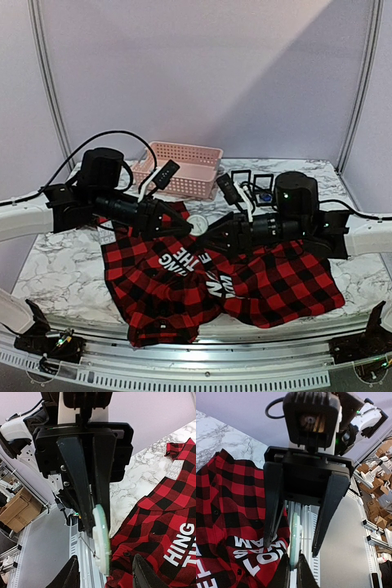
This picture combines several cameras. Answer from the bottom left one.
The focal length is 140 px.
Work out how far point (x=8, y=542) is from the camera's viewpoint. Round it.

I'd estimate 48 in.

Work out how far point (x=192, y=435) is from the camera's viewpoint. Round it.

I'd estimate 19 in.

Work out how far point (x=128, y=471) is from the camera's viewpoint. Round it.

I'd estimate 22 in.

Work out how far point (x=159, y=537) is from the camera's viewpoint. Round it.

I'd estimate 10 in.

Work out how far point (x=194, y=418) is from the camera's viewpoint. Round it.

I'd estimate 23 in.

